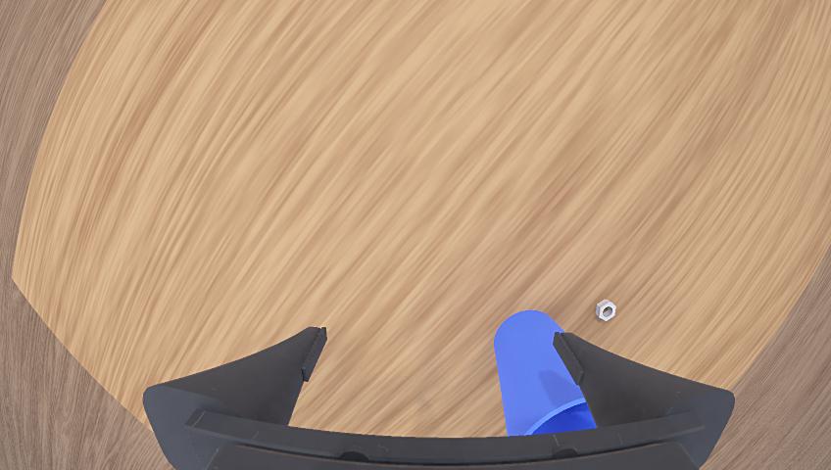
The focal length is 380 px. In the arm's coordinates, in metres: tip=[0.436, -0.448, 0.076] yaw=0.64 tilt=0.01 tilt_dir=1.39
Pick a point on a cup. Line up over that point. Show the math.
Cup: pixel (536, 378)
Where the gripper would land: (430, 237)
Gap right in the picture ≈ 0.051 m
Gap up in the picture ≈ -0.048 m
Picture right, in the arm's axes = (cos(yaw), sin(yaw)) = (cos(0.64), sin(0.64)) = (0.802, 0.597)
Picture up, in the arm's axes = (-sin(yaw), cos(yaw)) = (-0.597, 0.802)
Move = gap right × picture right + gap up × picture up = 0.051 × (0.802, 0.597) + (-0.048) × (-0.597, 0.802) = (0.070, -0.008) m
New position = tip + move = (0.436, -0.448) + (0.070, -0.008) = (0.506, -0.456) m
Distance to move = √(0.070² + (-0.008)²) = 0.070 m
Lined up before moving (within 0.02 m)? 0.070 ≥ 0.02, so no
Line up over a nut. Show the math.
Nut: pixel (609, 312)
Where the gripper would land: (430, 237)
Gap right in the picture ≈ 0.130 m
Gap up in the picture ≈ -0.051 m
Picture right, in the arm's axes = (cos(yaw), sin(yaw)) = (cos(0.64), sin(0.64)) = (0.802, 0.597)
Picture up, in the arm's axes = (-sin(yaw), cos(yaw)) = (-0.597, 0.802)
Move = gap right × picture right + gap up × picture up = 0.130 × (0.802, 0.597) + (-0.051) × (-0.597, 0.802) = (0.135, 0.037) m
New position = tip + move = (0.436, -0.448) + (0.135, 0.037) = (0.571, -0.411) m
Distance to move = √(0.135² + 0.037²) = 0.140 m
Lined up before moving (within 0.02 m)? 0.140 ≥ 0.02, so no
